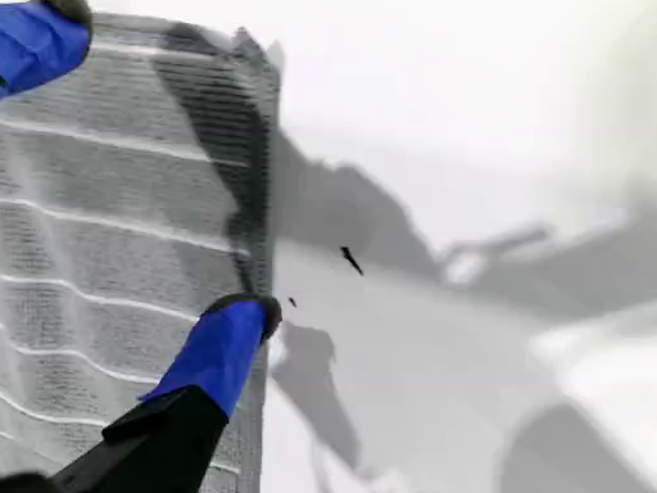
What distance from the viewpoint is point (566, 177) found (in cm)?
11.8

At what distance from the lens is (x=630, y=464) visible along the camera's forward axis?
138 millimetres

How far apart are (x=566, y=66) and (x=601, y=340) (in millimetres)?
59

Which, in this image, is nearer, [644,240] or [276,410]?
[644,240]

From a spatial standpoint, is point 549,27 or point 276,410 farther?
point 276,410

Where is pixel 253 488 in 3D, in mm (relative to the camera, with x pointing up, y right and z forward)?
(-79, -25, 189)

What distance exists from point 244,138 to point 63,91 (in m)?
0.048

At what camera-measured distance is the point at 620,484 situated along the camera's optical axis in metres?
0.142

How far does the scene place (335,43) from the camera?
0.405 ft

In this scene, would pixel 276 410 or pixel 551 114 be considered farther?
pixel 276 410

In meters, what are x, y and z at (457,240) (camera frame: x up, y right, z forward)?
(0.001, 0.029, 0.132)

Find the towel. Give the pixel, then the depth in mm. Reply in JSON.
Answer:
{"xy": [60, 263], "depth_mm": 165}

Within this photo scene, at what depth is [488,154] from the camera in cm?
12.1

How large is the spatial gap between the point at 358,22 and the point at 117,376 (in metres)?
0.131

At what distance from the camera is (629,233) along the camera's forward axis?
0.386 feet

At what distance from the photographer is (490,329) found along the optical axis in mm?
139

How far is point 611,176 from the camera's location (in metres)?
0.115

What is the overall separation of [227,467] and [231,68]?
0.127 meters
